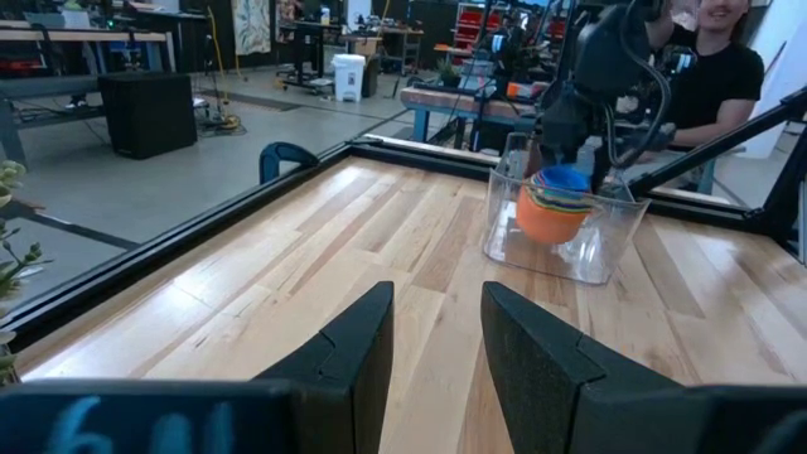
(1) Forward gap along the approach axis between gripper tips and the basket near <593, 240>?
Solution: The basket near <593, 240> is 0.314 m ahead.
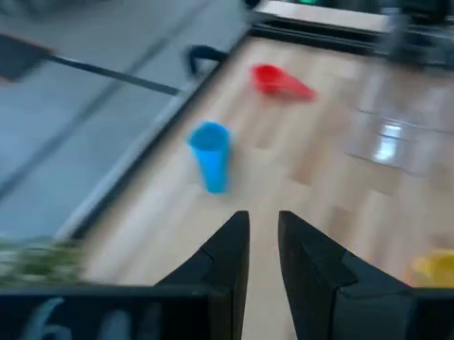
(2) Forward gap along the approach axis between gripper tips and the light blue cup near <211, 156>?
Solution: The light blue cup near <211, 156> is 0.379 m ahead.
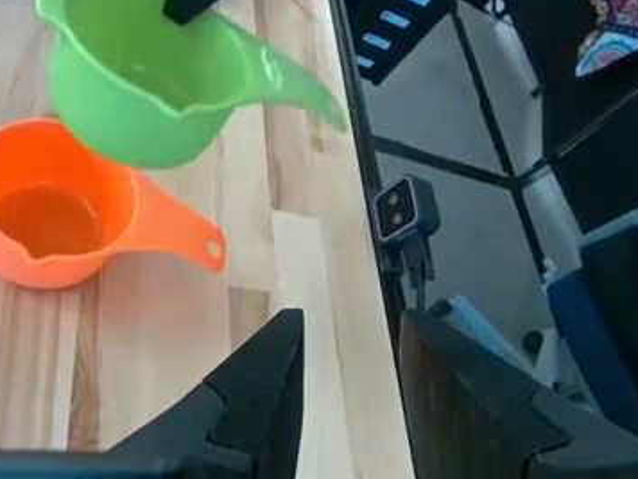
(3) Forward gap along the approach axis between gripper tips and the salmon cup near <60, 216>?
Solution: The salmon cup near <60, 216> is 0.233 m ahead.
